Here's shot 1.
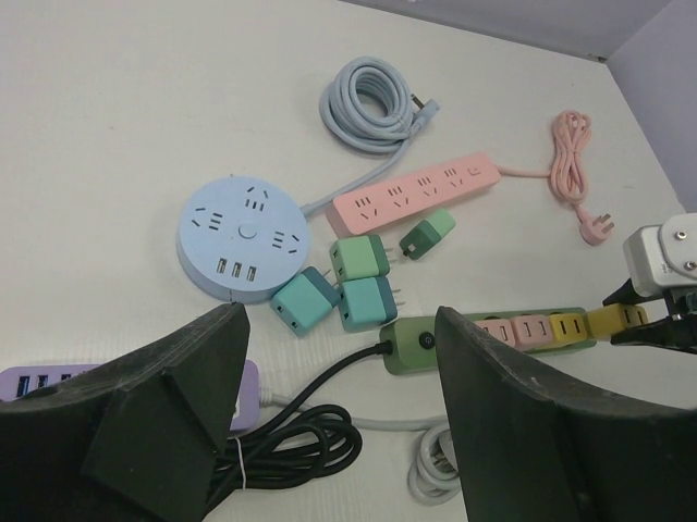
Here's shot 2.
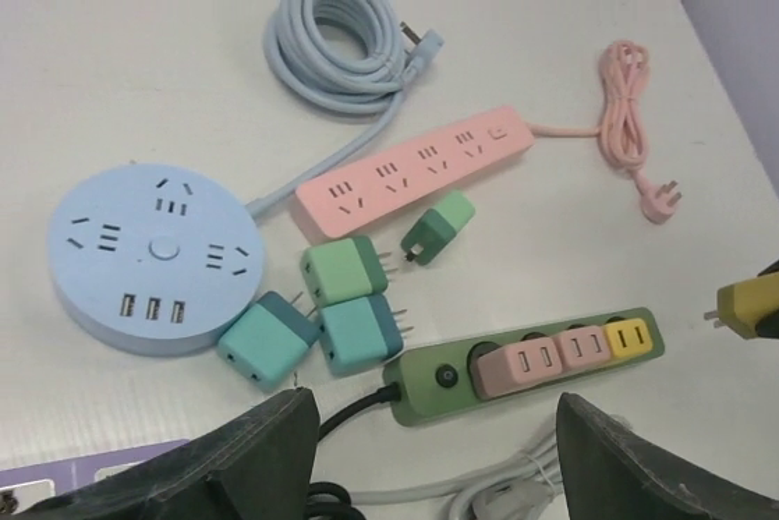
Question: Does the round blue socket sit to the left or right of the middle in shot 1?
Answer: Left.

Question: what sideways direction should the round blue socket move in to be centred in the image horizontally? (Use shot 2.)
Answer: Right.

